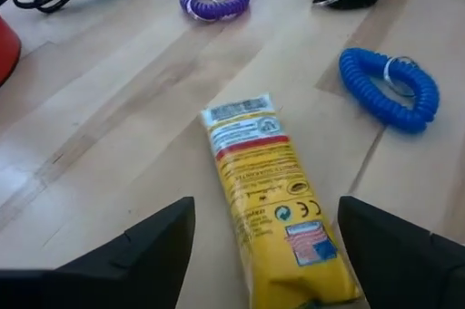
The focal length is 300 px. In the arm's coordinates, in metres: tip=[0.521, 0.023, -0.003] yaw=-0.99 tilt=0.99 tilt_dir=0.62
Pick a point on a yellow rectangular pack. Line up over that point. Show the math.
Yellow rectangular pack: at (272, 216)
Spot straight below the gripper: (269, 207)
Gap right in the picture ≈ 0.000 m
Gap up in the picture ≈ -0.007 m
Picture right, in the arm's axes = (cos(yaw), sin(yaw)) = (cos(-0.99), sin(-0.99)) = (0.549, -0.836)
Picture up, in the arm's axes = (-sin(yaw), cos(yaw)) = (0.836, 0.549)
Move = gap right · picture right + gap up · picture up = 0.000 · (0.549, -0.836) + (-0.007) · (0.836, 0.549) = (-0.006, -0.004) m
New position = tip + move = (0.521, 0.023) + (-0.006, -0.004) = (0.515, 0.019) m
Length of the move = √((-0.006)² + (-0.004)²) = 0.007 m
Lined up to begin with (within 0.02 m)? 0.007 < 0.02, so yes
